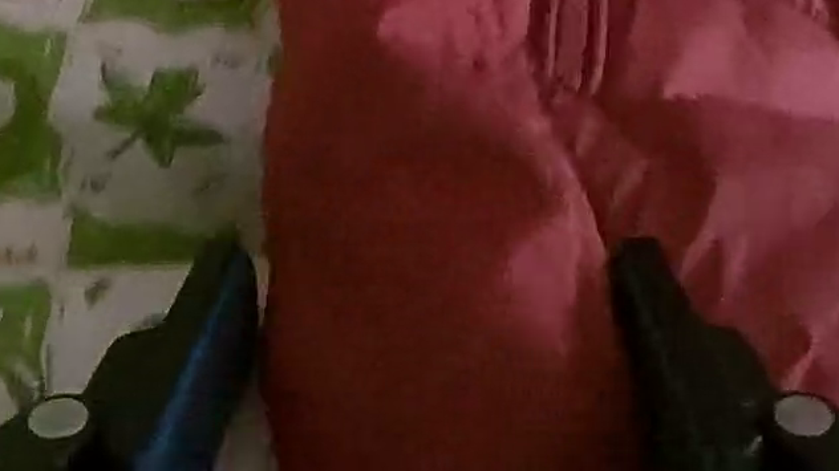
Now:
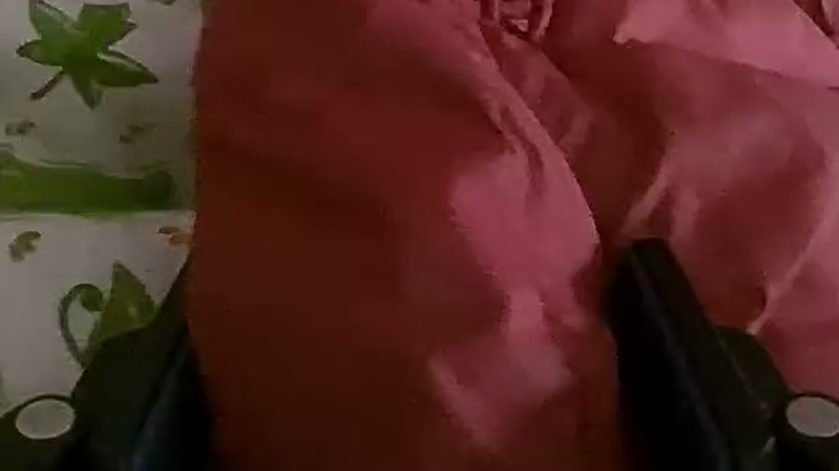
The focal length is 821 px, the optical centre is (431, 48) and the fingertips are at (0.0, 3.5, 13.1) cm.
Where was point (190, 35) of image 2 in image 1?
[258, 96]
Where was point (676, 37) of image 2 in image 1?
[723, 87]
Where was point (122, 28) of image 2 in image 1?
[192, 92]
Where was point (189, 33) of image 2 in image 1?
[256, 95]
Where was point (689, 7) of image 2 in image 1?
[736, 55]
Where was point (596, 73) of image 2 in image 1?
[647, 126]
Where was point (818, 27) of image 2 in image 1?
out of view
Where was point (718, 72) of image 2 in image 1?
[765, 119]
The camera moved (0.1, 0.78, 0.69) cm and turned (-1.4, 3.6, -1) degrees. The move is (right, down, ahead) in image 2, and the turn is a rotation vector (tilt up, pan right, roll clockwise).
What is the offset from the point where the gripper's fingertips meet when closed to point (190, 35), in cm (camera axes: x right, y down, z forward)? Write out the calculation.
Match in image 1: (258, 96)
Lens distortion: small
Corrected for the turn = (258, 96) rotated by (1.4, -3.6, 1) degrees = (203, 73)
Disparity in y = 73 - 35 = 38 px
Pixels from centre = 73 - 48 = 25 px
Depth = (focal length × move down - pixels from centre × move ahead) / disparity = (821 × 0.78 - 25 × 0.69) / 38 = (640.38 - 17.25) / 38 = 623.13 / 38 = 16.4 cm
Right of the camera ≈ -5.0 cm
Down from the camera ≈ -0.3 cm
From the fingertips = (right, down, depth) - fingertips = (-5.0, -0.3, 16.4) - (0.0, 3.5, 13.1) = (-5.0, -3.8, 3.3) cm
Between the fingers? no
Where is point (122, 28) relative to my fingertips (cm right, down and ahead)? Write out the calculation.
Match in image 1: (192, 92)
Lens distortion: too large to triangulate
Depth by eye ≈ 15.2 cm
Right of the camera ≈ -6.0 cm
Down from the camera ≈ -0.4 cm
From the fingertips = (right, down, depth) - fingertips = (-6.0, -0.4, 15.2) - (0.0, 3.5, 13.1) = (-6.0, -3.9, 2.1) cm
Between the fingers? no
